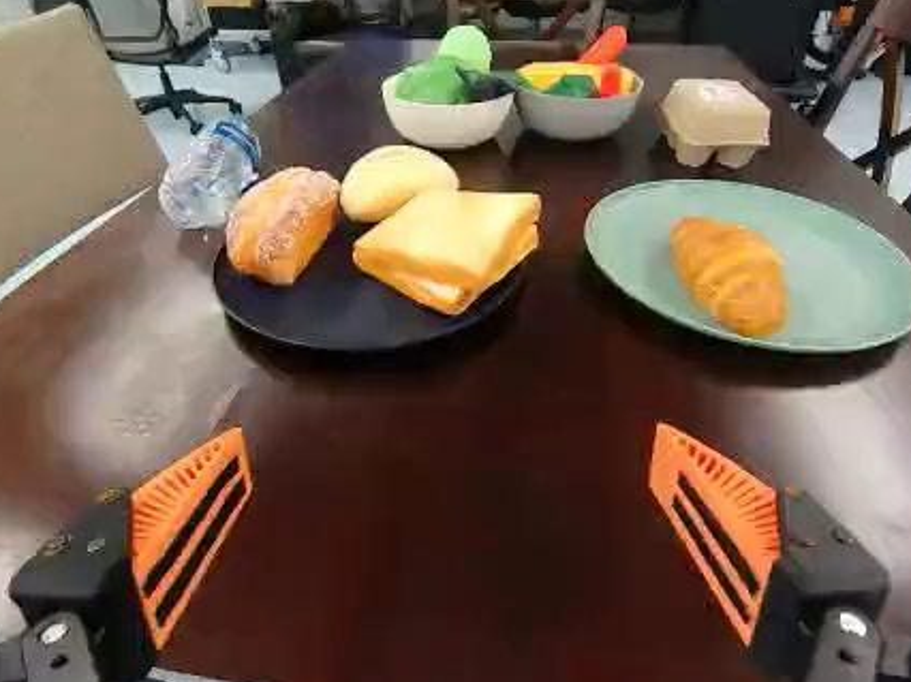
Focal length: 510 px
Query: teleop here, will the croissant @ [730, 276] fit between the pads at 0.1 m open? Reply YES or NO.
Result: YES
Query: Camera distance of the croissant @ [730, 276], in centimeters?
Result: 36.2 cm
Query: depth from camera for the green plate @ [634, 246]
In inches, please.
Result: 17.2 in
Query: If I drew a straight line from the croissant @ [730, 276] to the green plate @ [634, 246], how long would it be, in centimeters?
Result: 9.2 cm
